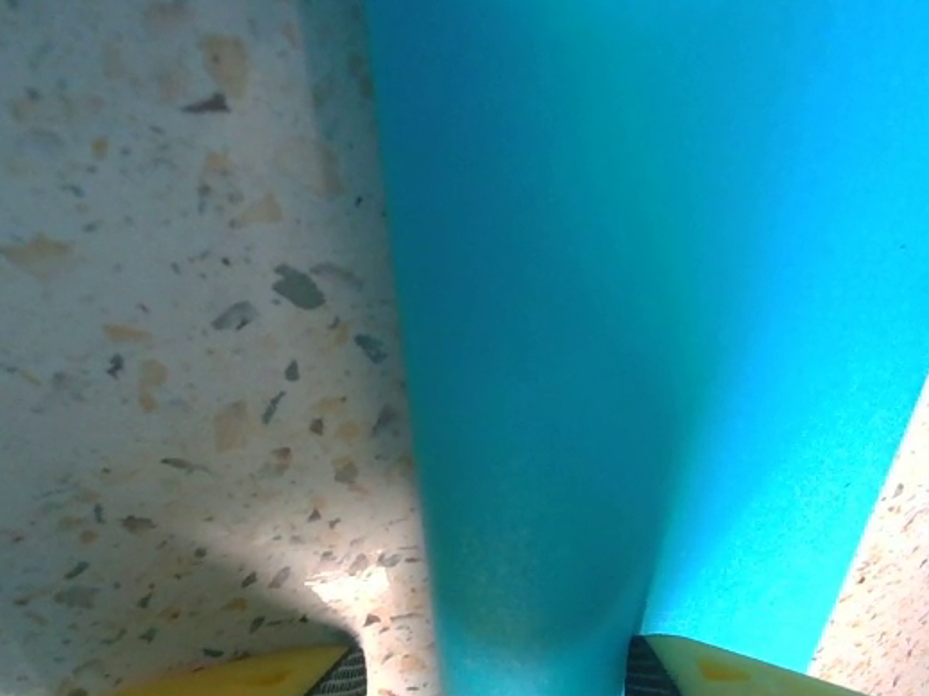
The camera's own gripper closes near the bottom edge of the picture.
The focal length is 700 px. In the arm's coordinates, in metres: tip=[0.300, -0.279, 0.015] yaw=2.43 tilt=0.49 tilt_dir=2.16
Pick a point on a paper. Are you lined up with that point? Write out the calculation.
Paper: at (657, 305)
Going straight down, the gripper lands at: (477, 649)
Gap right in the picture ≈ 0.023 m
Gap up in the picture ≈ 0.046 m
Picture right, in the arm's axes = (cos(yaw), sin(yaw)) = (cos(2.43), sin(2.43)) = (-0.757, 0.653)
Picture up, in the arm's axes = (-sin(yaw), cos(yaw)) = (-0.653, -0.757)
Move = gap right · picture right + gap up · picture up = 0.023 · (-0.757, 0.653) + 0.046 · (-0.653, -0.757) = (-0.047, -0.020) m
Target = tip + move = (0.300, -0.279) + (-0.047, -0.020) = (0.253, -0.299) m
Distance to move = √((-0.047)² + (-0.020)²) = 0.051 m
Lined up (within 0.02 m)? 0.051 ≥ 0.02, so no
